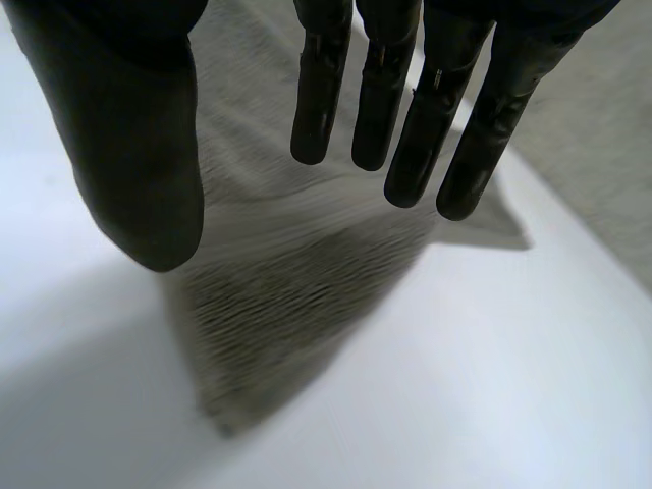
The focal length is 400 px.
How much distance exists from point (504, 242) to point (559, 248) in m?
0.149

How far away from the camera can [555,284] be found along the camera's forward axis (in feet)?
1.292

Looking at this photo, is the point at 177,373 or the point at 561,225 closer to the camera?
the point at 177,373

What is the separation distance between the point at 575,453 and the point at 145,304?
0.268 m

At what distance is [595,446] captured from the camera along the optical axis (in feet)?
0.872

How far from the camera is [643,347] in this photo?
1.427 feet

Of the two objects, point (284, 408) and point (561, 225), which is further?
point (561, 225)

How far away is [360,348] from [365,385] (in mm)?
19

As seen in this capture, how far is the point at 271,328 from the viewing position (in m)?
0.183

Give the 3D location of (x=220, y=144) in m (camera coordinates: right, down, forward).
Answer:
(-0.062, -0.059, 0.244)

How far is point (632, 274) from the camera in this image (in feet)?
1.978

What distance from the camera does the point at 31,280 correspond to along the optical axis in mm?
142

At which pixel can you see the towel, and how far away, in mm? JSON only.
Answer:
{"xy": [295, 294], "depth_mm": 201}

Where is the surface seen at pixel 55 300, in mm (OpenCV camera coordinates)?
(-95, 21, 142)

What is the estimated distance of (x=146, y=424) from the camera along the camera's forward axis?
5.28 inches

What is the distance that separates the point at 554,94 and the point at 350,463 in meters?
0.644

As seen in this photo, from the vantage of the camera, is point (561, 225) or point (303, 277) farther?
point (561, 225)

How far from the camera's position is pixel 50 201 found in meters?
0.161
